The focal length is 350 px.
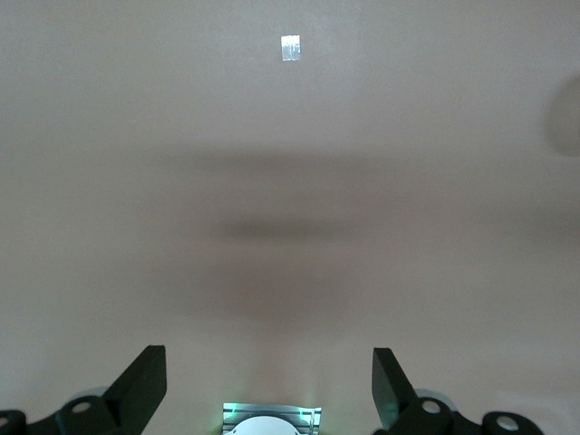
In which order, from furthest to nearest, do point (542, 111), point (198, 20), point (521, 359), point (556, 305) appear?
point (521, 359) → point (556, 305) → point (542, 111) → point (198, 20)

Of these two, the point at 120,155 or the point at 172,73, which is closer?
the point at 172,73

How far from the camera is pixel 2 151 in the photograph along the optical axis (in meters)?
0.512

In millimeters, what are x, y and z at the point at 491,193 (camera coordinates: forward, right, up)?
(539, 307, 43)

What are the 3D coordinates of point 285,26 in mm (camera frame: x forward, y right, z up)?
(455, -9, 254)

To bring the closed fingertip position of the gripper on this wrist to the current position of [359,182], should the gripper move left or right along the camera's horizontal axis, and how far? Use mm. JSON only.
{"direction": "right", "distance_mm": 111}

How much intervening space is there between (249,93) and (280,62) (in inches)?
2.32

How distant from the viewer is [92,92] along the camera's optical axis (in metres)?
0.483

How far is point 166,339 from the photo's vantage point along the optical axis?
2.084 ft

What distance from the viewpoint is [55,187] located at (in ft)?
1.747

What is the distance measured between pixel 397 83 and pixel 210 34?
0.259 metres

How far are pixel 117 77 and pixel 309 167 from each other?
293 millimetres

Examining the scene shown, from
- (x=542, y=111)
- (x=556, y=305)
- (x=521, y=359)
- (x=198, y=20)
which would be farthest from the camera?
(x=521, y=359)

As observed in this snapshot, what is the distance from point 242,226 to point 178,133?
16.7cm

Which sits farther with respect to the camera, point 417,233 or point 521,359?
point 521,359

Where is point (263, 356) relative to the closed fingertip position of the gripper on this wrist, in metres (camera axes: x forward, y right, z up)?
(0.485, -0.044, -0.188)

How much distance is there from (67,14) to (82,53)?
46 millimetres

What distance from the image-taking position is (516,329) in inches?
24.66

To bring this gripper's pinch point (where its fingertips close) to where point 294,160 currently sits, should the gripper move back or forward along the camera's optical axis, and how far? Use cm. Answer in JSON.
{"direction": "forward", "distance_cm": 35.6}

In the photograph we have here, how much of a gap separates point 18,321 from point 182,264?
0.329 metres

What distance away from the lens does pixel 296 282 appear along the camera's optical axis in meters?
0.593

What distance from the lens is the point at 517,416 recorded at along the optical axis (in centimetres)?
9.7

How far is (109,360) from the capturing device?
25.75 inches

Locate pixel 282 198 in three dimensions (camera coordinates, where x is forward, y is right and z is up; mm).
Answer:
(541, -16, 36)

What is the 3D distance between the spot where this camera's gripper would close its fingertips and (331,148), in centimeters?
39.3

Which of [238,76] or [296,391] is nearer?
[238,76]

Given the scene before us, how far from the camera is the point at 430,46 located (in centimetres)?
46.3
